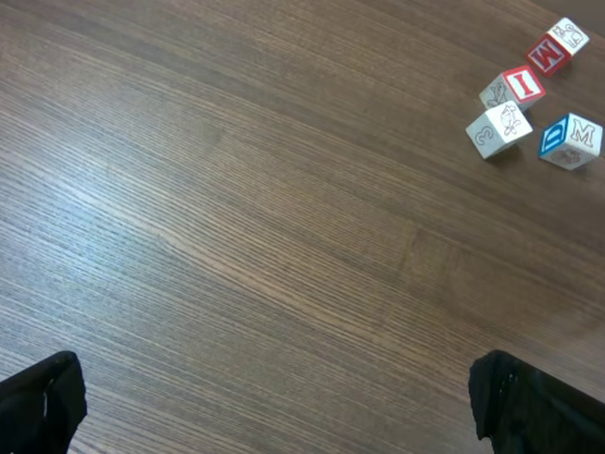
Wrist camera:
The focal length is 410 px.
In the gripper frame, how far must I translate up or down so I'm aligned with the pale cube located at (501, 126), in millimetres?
Target offset 5 millimeters up.
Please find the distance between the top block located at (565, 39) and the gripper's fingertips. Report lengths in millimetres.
It measures 403 millimeters.
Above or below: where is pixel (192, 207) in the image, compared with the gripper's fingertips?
Pixel (192, 207) appears above the gripper's fingertips in the image.
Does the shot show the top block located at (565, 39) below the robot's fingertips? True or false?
False.
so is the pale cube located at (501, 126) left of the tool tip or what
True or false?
false
